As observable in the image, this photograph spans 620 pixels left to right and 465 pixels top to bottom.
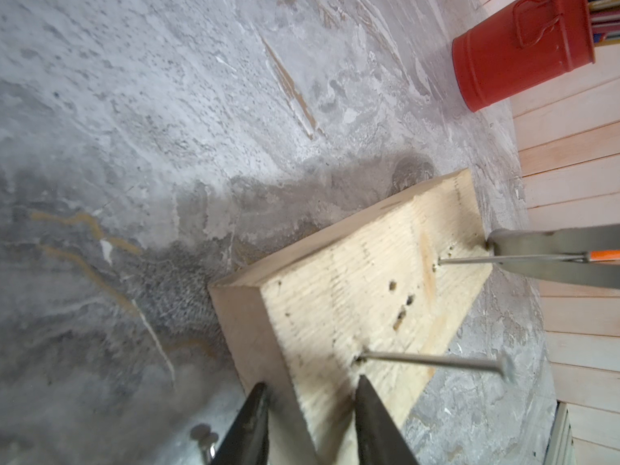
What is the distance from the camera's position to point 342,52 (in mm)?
182

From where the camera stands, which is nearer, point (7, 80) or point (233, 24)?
point (7, 80)

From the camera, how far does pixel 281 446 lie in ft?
0.310

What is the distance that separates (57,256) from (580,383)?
0.828 m

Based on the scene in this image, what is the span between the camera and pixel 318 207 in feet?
0.491

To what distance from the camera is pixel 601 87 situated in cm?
50.0

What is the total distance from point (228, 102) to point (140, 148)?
0.043m

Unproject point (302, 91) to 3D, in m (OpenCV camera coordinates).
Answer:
(-0.004, -0.074, 0.153)

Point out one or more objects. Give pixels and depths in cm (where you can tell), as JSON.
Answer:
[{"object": "long nail", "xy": [510, 259]}, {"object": "block", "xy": [350, 291], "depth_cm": 9.9}]

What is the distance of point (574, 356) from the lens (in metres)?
0.548

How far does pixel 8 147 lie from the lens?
0.245 feet

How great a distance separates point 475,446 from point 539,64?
0.361 m

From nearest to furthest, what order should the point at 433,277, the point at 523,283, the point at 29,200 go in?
the point at 29,200, the point at 433,277, the point at 523,283

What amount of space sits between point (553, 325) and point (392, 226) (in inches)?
26.67

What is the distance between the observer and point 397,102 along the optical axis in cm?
22.6

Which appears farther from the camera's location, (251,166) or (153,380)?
(251,166)

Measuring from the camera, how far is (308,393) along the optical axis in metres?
0.080

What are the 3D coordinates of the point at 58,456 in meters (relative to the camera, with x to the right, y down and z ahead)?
(-0.068, 0.057, 0.073)
